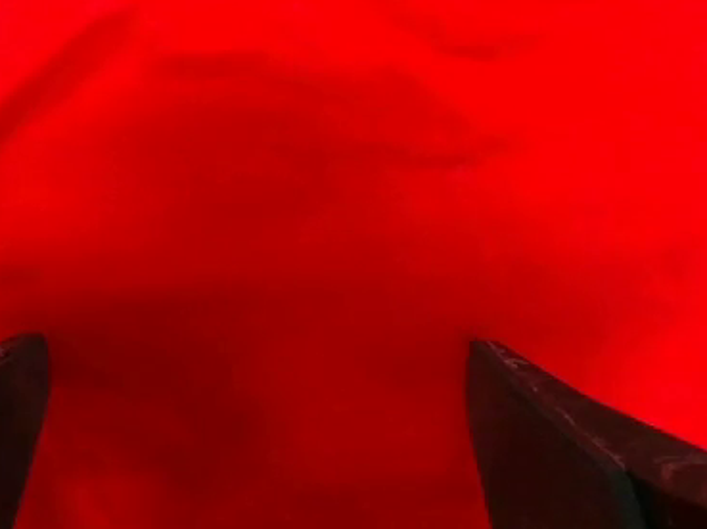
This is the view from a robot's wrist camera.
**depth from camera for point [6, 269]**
It's about 5.4 in away.

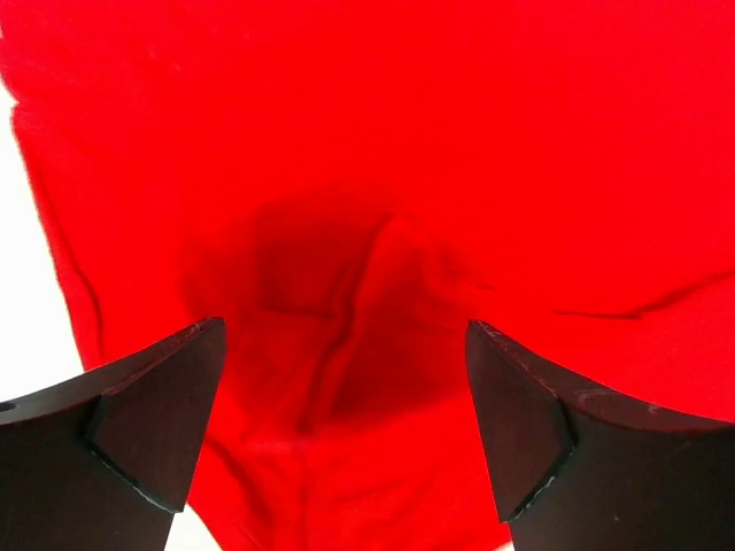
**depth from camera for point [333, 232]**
It's about 7.8 in away.

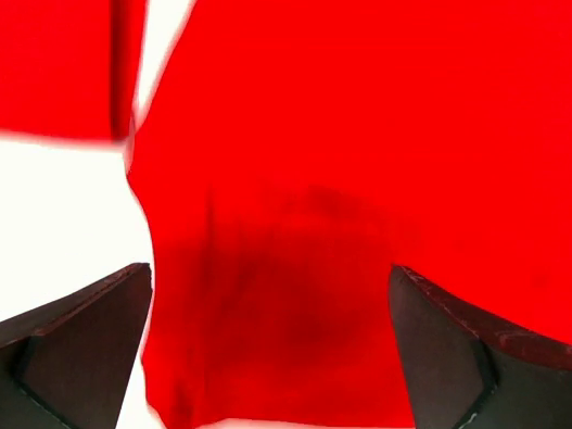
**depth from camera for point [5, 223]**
It's about 10.4 in away.

